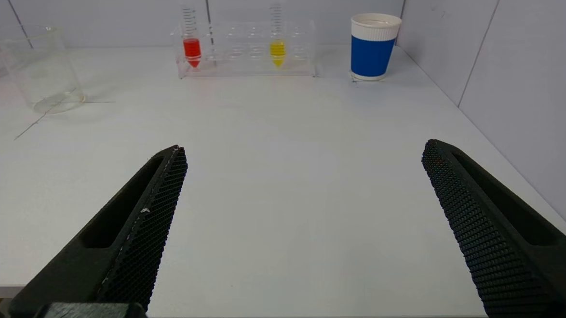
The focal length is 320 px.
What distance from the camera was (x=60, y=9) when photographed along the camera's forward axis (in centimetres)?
63.6

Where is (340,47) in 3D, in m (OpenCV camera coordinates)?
(0.120, -0.235, 0.665)

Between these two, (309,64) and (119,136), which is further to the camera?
(309,64)

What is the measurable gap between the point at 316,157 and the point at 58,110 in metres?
0.373

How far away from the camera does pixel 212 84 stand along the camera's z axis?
51.5cm

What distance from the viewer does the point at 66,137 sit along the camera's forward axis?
39.1cm

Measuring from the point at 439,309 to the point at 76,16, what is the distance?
31.22 inches

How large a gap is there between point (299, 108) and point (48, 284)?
40.1cm

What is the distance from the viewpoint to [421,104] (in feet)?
1.508

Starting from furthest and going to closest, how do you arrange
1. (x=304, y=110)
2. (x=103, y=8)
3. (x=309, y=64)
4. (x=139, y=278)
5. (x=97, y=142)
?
(x=103, y=8)
(x=309, y=64)
(x=304, y=110)
(x=97, y=142)
(x=139, y=278)

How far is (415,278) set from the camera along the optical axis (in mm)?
233

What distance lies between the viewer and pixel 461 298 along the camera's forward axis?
0.721ft

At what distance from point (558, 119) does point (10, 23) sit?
926 mm

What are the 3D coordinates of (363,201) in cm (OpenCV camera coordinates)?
(7.7, 4.0, 30.0)

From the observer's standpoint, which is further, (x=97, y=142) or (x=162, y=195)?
(x=97, y=142)

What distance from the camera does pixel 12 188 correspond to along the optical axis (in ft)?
1.034

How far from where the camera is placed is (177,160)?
11.6 cm

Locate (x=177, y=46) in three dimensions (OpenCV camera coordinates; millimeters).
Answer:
(-177, -188, 526)

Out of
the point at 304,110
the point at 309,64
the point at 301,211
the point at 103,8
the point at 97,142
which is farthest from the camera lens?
the point at 103,8

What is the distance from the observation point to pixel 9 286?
22.8 centimetres

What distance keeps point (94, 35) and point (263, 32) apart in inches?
14.23

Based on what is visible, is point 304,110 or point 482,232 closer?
point 482,232
